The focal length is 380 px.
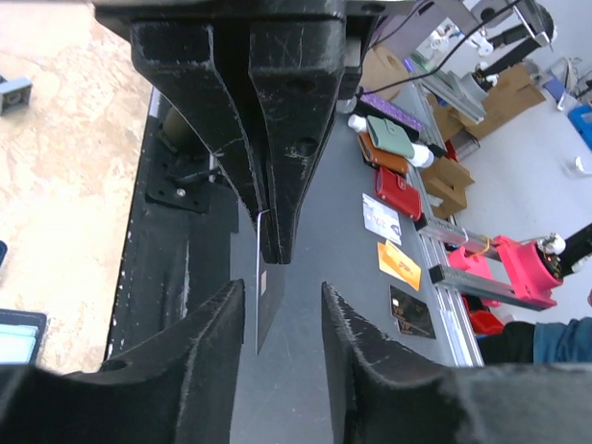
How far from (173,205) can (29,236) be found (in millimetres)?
137

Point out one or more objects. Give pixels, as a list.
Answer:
- card [268,306]

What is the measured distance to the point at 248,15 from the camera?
0.282ft

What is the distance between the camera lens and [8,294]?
293 millimetres

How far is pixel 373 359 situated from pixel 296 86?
6.8cm

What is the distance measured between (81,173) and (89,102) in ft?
0.337

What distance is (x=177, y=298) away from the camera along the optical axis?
1.212 feet

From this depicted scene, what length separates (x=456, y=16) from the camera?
679 millimetres

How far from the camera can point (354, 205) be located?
633mm

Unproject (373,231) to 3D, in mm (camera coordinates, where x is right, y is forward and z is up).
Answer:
(130, 626, -15)

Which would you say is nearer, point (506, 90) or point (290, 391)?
point (290, 391)

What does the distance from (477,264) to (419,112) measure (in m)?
0.466

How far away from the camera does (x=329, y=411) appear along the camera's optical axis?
402 mm

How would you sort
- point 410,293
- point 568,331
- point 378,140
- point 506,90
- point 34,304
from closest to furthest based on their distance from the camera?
point 34,304
point 410,293
point 378,140
point 568,331
point 506,90

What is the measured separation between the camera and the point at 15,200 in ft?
1.088

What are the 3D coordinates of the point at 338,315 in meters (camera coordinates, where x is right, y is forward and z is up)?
(0.012, 0.103, -0.026)

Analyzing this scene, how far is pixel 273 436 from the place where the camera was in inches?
13.87

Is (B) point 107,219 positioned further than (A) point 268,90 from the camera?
Yes
